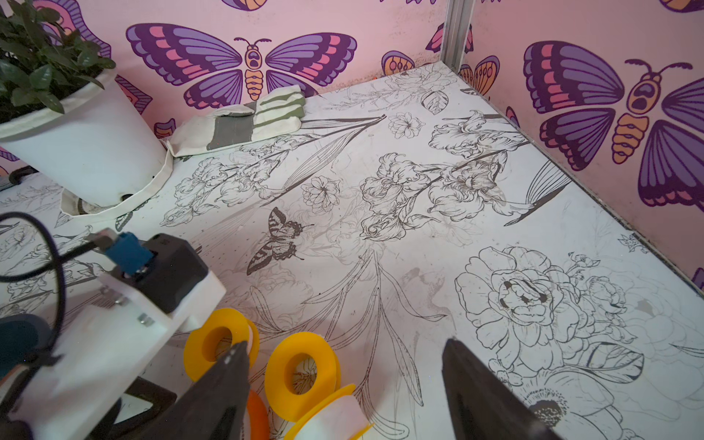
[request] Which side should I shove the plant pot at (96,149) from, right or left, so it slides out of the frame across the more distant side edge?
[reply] left
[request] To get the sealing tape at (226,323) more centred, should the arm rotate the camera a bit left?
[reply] yes
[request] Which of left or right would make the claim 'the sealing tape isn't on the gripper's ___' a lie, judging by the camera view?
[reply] left
